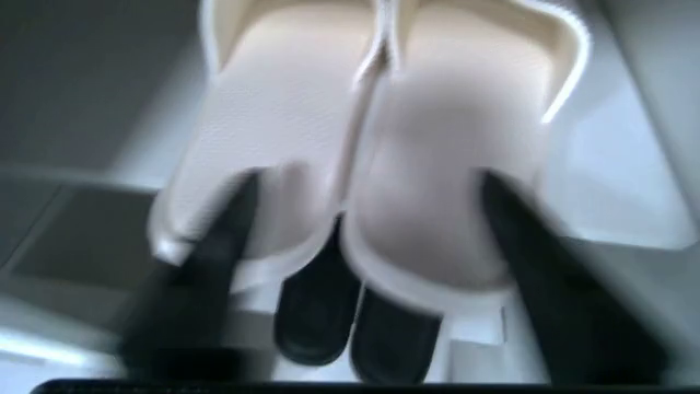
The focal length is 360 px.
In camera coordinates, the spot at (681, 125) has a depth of 0.26 meters.
